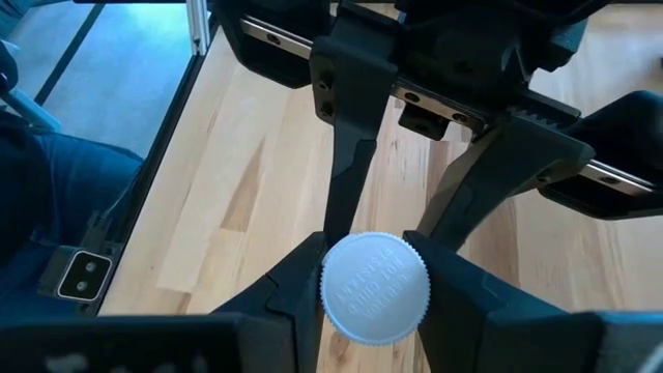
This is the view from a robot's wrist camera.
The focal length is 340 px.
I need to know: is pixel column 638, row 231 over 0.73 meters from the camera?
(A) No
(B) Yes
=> (A)
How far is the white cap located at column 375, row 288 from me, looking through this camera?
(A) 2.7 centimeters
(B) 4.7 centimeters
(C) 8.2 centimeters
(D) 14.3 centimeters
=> (C)
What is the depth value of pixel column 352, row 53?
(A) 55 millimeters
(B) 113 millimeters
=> (B)
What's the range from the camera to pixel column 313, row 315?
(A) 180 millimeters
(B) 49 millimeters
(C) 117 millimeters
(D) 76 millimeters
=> (D)
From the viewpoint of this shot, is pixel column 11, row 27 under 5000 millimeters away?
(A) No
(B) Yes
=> (B)
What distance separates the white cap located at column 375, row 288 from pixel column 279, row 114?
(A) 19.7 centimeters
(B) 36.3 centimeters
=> (B)
